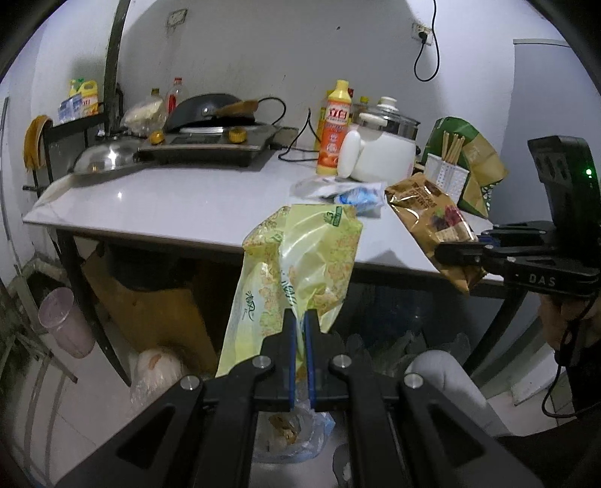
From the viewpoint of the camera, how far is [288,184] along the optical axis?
0.443m

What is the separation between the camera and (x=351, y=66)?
61.5 centimetres

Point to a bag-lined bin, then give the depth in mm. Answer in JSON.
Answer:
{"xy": [289, 432], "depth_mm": 543}

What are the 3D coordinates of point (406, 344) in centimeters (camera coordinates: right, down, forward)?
(33.6, 26.7, 61.1)

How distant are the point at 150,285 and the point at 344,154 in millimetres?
513

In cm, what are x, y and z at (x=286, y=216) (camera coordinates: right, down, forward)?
(-0.6, -2.4, 13.5)

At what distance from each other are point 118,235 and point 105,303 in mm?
519

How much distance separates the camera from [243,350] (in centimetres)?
12.7

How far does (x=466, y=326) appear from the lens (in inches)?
28.33

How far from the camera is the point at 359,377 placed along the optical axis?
6.8 centimetres

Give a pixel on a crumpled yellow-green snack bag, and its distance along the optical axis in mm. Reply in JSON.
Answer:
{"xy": [301, 263], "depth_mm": 125}

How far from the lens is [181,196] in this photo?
1.154 feet

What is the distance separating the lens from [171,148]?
437mm

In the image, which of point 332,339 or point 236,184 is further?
point 236,184

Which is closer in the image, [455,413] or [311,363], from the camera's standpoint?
[455,413]

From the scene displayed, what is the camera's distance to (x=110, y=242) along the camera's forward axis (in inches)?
10.36

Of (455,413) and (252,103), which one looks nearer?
(455,413)

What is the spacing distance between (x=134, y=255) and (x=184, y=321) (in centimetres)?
24.3

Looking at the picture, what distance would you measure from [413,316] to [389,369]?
0.243 meters
